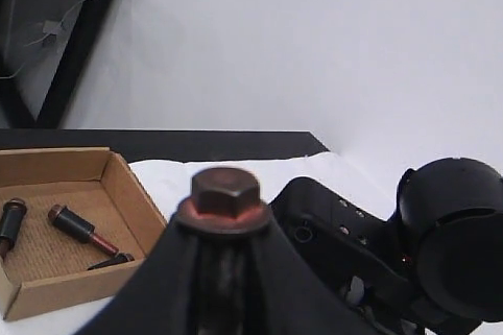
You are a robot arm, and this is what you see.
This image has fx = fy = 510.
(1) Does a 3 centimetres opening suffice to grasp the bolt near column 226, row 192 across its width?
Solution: Yes
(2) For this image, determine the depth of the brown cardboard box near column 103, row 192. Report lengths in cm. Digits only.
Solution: 55.7
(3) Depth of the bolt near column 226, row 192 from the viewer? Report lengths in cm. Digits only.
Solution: 9.8
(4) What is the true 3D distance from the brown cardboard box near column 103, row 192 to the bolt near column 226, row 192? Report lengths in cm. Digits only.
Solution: 48.0
